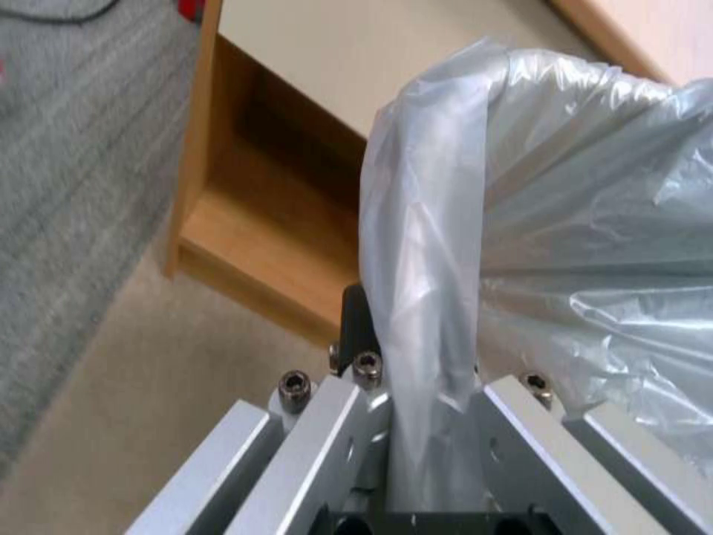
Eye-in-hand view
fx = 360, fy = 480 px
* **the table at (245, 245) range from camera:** 47.9 cm
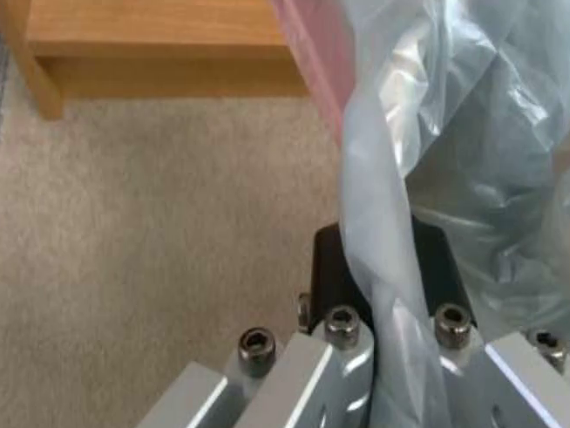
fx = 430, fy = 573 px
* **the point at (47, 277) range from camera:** 32.9 cm
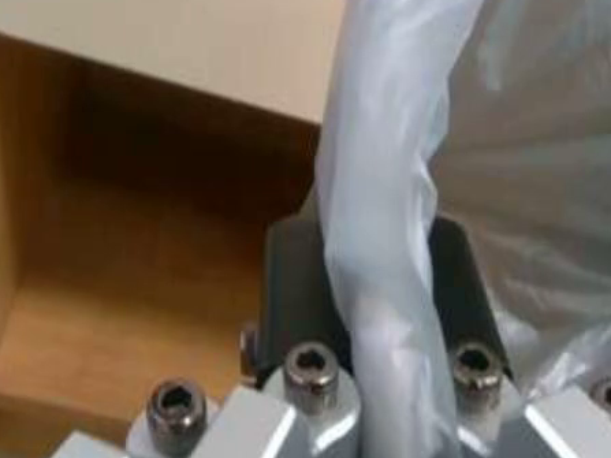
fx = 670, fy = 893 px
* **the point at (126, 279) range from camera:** 53.6 cm
